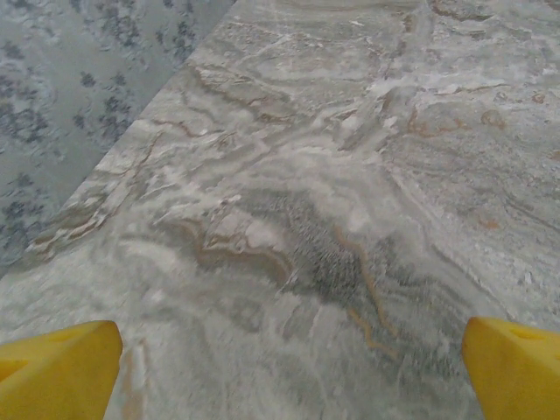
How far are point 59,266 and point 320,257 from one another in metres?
0.151

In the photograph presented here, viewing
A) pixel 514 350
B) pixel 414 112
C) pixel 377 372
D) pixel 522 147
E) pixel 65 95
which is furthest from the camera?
pixel 65 95

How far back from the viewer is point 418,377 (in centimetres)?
14.4

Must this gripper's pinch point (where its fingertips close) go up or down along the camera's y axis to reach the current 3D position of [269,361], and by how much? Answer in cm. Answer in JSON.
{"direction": "down", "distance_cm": 3.4}

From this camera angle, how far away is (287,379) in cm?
15.1

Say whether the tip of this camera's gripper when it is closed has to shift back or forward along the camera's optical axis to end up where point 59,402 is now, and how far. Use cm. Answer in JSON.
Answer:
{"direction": "back", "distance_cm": 2.2}

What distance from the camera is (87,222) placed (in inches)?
8.37

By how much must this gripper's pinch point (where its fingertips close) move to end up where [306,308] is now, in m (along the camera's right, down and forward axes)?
(0.010, 0.012, 0.073)

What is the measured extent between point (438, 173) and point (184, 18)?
300mm

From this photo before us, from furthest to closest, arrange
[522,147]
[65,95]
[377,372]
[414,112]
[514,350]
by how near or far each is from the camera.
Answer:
[65,95] > [414,112] > [522,147] > [377,372] > [514,350]

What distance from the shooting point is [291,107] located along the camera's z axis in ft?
0.783

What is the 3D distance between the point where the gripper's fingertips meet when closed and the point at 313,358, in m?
0.070

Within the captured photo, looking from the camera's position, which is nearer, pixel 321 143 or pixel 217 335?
pixel 217 335

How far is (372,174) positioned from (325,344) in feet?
0.324

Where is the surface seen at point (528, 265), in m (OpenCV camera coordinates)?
(0.116, 0.026, 0.161)

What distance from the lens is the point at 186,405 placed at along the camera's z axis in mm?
152

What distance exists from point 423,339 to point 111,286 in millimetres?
162

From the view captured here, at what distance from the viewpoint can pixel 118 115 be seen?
1.017ft

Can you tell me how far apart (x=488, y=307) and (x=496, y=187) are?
0.068 m

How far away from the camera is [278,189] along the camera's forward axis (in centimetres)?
20.5

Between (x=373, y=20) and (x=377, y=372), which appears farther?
(x=373, y=20)

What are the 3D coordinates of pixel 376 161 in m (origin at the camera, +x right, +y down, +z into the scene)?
(0.055, -0.029, 0.205)

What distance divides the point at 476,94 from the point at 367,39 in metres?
0.094

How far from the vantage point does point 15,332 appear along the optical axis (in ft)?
0.594

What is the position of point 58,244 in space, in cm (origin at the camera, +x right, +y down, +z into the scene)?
(-13.8, 2.1, 20.7)

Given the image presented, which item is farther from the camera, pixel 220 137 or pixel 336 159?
pixel 220 137

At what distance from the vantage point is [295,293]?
0.171m
